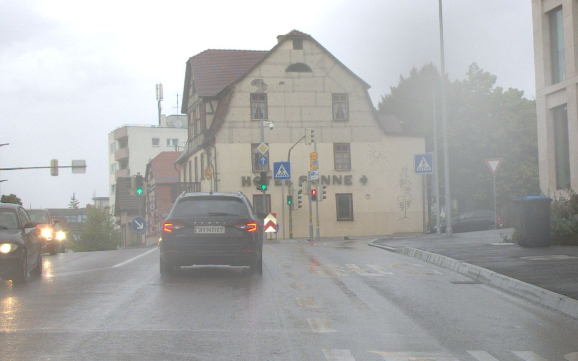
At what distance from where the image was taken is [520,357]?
12.0 meters

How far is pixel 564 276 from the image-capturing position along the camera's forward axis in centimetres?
1966

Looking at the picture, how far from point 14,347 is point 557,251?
14.9 meters

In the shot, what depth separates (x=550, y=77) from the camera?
174 ft

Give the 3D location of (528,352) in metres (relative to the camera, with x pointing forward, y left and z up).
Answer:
(12.29, -2.19, -1.56)

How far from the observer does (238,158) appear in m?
79.9

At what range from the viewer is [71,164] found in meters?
78.6

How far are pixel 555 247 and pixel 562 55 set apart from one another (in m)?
26.9

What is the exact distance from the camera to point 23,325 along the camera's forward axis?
47.7 feet

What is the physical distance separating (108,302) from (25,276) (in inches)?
263

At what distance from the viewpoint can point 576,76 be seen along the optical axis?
50321 millimetres

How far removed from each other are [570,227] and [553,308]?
1549cm

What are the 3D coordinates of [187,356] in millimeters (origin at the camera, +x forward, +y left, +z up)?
(11857, 895, -1543)

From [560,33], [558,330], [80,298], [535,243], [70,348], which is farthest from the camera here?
[560,33]

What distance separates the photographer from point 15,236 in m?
23.1

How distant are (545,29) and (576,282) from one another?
35682mm

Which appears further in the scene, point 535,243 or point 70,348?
point 535,243

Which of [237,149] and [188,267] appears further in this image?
[237,149]

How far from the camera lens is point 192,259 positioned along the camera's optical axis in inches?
876

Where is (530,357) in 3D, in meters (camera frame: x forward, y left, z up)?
(12.01, -2.15, -1.57)

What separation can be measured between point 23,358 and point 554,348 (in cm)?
492

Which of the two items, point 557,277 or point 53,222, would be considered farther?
point 53,222

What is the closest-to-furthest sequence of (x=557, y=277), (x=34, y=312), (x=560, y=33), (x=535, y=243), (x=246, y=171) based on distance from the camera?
(x=34, y=312)
(x=557, y=277)
(x=535, y=243)
(x=560, y=33)
(x=246, y=171)
